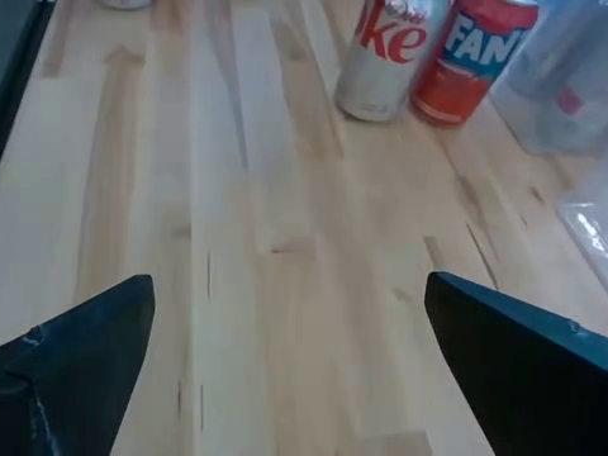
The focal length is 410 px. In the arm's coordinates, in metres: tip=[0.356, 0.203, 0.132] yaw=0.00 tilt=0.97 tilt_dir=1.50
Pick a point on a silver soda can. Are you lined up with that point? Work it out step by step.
Silver soda can: at (399, 25)
Spot straight below the gripper: (251, 410)
Error right in the picture: about 0.100 m
Error up in the picture: about 0.254 m
Picture right, in the arm's axes = (cos(yaw), sin(yaw)) = (cos(0.00), sin(0.00)) = (1.000, 0.000)
Picture up, in the arm's axes = (-sin(yaw), cos(yaw)) = (0.000, 1.000)
Move = error right * picture right + error up * picture up = 0.100 * (1.000, 0.000) + 0.254 * (0.000, 1.000) = (0.100, 0.254) m
New position = tip + move = (0.356, 0.203) + (0.100, 0.254) = (0.456, 0.457) m
Distance to move = sqrt(0.100^2 + 0.254^2) = 0.273 m
Lined up (within 0.02 m)? 0.273 >= 0.02, so no
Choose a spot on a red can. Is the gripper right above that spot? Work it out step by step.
Red can: at (493, 23)
Spot straight below the gripper: (251, 410)
Error right in the picture: about 0.174 m
Error up in the picture: about 0.262 m
Picture right, in the arm's axes = (cos(yaw), sin(yaw)) = (cos(0.00), sin(0.00)) = (1.000, 0.000)
Picture up, in the arm's axes = (-sin(yaw), cos(yaw)) = (0.000, 1.000)
Move = error right * picture right + error up * picture up = 0.174 * (1.000, 0.000) + 0.262 * (0.000, 1.000) = (0.174, 0.262) m
New position = tip + move = (0.356, 0.203) + (0.174, 0.262) = (0.530, 0.465) m
Distance to move = sqrt(0.174^2 + 0.262^2) = 0.315 m
Lined up (within 0.02 m)? 0.315 >= 0.02, so no
